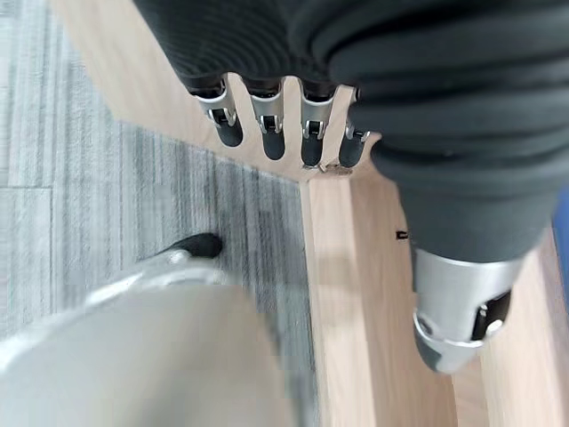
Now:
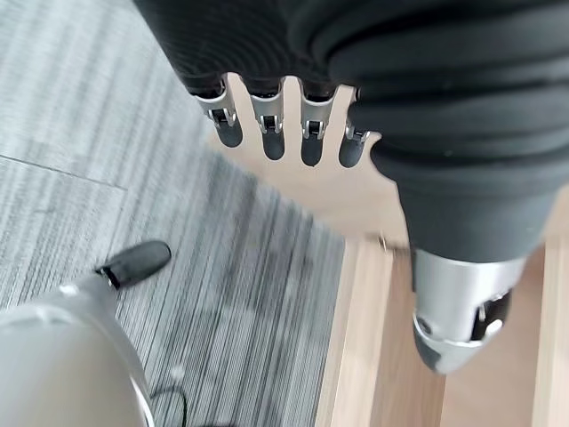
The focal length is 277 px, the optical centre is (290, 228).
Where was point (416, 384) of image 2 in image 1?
[408, 303]
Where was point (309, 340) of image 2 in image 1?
[288, 289]
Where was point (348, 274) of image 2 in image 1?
[307, 213]
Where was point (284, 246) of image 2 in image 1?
[234, 204]
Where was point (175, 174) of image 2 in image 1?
[96, 160]
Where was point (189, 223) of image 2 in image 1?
[126, 205]
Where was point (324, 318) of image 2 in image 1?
[297, 265]
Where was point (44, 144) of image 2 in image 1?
out of view
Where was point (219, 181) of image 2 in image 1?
[144, 156]
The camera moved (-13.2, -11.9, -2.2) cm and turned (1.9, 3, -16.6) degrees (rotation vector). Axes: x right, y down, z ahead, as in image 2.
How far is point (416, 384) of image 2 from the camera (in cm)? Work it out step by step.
Same point in image 1: (408, 303)
Lens distortion: small
Corrected for the turn = (408, 303) rotated by (-1.9, -3, 16.6) degrees = (365, 340)
Parallax in x = 365 - 416 = -51 px
Pixels from centre = 365 - 290 = 75 px
Depth = (focal length * move right - pixels from centre * move ahead) / parallax = (277 * (-13.2) - 75 * (-2.2)) / (-51) = (-3656.4 - (-165)) / (-51) = -3491.4 / (-51) = 68.5 cm
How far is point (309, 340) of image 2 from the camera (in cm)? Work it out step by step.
Same point in image 1: (288, 289)
Lens distortion: small
Corrected for the turn = (288, 289) rotated by (-1.9, -3, 16.6) degrees = (255, 294)
Parallax in x = 255 - 309 = -54 px
Pixels from centre = 255 - 290 = -35 px
Depth = (focal length * move right - pixels from centre * move ahead) / parallax = (277 * (-13.2) - (-35) * (-2.2)) / (-54) = (-3656.4 - 77) / (-54) = -3733.4 / (-54) = 69.1 cm
